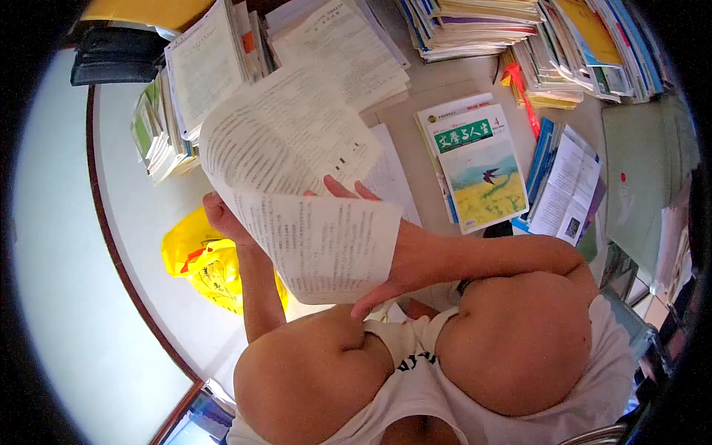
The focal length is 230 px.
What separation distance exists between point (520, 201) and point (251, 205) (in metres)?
0.540

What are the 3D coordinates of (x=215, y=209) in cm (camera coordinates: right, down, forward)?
(-19.2, -1.6, 25.6)

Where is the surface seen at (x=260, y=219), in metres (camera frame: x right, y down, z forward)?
(-0.096, -0.002, 0.203)

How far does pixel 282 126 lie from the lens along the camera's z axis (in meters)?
0.307

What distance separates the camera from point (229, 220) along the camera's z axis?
0.276 metres

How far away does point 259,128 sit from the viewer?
0.243m

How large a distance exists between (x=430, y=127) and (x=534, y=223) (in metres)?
0.378

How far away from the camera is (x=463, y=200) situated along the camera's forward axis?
47.0 centimetres

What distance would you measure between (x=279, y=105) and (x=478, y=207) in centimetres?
45.0

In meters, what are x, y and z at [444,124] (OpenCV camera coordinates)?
(0.177, -0.205, 0.427)

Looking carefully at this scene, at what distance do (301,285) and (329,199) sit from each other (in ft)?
0.402

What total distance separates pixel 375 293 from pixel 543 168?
1.813 feet

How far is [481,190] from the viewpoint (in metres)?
0.457

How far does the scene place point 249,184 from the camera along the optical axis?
0.194 m

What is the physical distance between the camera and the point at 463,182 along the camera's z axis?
1.501ft

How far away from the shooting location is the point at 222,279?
58.3 cm

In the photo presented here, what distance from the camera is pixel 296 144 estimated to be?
1.074 feet

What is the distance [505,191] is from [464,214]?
0.119m
